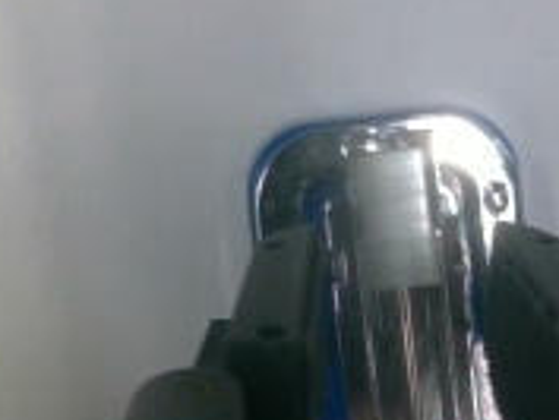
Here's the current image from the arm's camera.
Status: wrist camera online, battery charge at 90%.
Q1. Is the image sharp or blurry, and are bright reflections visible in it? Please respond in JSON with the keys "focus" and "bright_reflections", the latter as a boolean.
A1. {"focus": "blurry", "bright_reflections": true}

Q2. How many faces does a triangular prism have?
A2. A triangular prism has five faces.

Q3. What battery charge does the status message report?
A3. It reports 90%.

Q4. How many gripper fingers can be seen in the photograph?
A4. Two gripper fingers can be seen in the photograph.

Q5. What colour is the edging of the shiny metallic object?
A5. The edging of the shiny metallic object is blue.

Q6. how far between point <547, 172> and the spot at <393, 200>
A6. ~4.8 cm

